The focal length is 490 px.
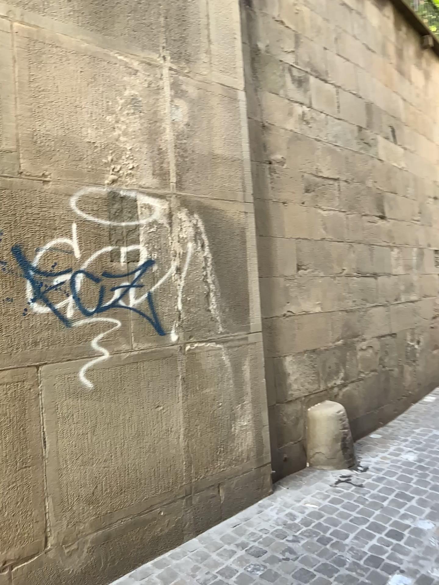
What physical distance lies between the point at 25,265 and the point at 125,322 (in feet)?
2.02

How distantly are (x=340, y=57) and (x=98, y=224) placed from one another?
3.18 metres

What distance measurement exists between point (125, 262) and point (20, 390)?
85 cm

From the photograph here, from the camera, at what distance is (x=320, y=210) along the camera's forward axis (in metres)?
4.16

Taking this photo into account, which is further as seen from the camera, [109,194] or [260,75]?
[260,75]

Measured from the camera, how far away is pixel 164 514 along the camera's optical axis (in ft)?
9.18

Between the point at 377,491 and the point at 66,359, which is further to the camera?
the point at 377,491

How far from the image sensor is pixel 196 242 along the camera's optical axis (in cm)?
302

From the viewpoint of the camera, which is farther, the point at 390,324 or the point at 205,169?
the point at 390,324

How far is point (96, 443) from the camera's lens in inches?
99.8

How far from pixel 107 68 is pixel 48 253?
1.07m

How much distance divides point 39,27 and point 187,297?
5.26 feet

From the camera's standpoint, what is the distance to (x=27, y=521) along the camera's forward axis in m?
2.28

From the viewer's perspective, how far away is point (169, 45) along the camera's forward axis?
292 cm

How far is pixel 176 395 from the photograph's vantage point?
2.88 metres

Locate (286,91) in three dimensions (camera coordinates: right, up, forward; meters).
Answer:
(0.52, 1.58, 3.88)

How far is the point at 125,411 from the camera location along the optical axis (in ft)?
8.69

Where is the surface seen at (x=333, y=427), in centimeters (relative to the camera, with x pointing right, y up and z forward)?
(87, -105, 375)

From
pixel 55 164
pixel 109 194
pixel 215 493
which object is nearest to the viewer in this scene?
pixel 55 164

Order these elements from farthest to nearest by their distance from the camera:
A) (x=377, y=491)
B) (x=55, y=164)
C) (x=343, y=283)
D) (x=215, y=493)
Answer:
(x=343, y=283), (x=377, y=491), (x=215, y=493), (x=55, y=164)

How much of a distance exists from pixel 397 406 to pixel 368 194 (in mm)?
2167

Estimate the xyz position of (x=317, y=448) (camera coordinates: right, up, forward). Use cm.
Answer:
(75, -121, 375)

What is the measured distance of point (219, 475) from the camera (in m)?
3.09
